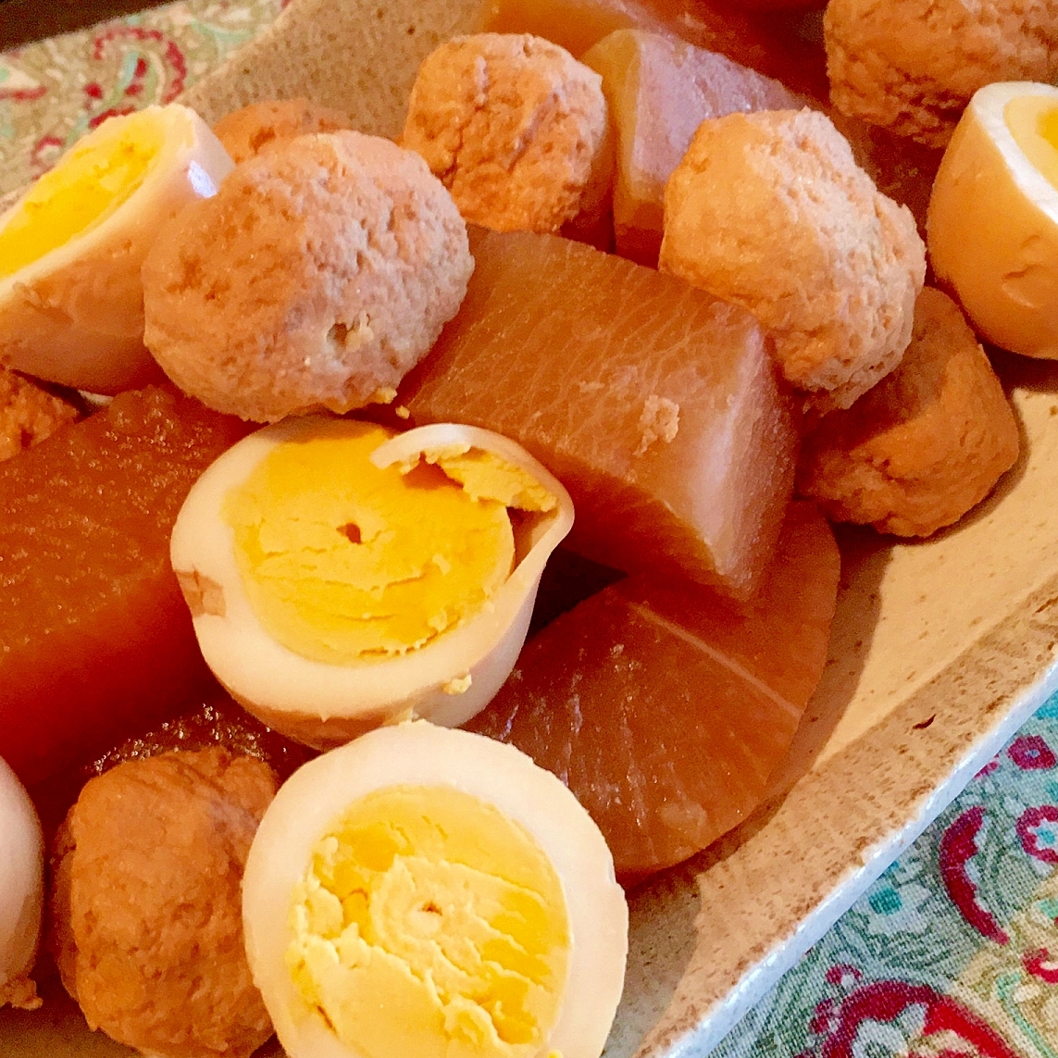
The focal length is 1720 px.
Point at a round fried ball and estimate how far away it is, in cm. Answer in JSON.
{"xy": [306, 278], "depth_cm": 18.5}
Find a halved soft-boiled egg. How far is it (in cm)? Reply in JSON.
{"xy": [434, 927], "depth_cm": 17.5}
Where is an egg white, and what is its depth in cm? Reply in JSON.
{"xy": [560, 850], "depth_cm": 17.8}
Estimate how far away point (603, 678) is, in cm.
20.7
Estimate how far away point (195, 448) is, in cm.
20.8
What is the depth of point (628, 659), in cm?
20.8
